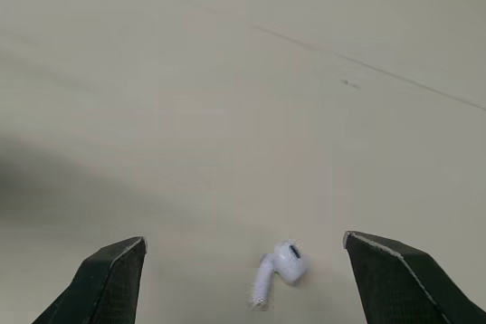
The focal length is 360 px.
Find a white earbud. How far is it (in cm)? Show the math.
Location: (287, 262)
Edges: (252, 294), (299, 251)
Span in the image = √((299 − 252)² + (294 − 251)²) = 64 px
Real span ≈ 2.8 cm
Distance from the camera = focal length × real span / span in the image = 360 × 2.8 / 64 = 15.7 cm
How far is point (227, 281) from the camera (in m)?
0.150
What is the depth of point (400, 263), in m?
0.073
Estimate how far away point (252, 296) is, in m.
0.146
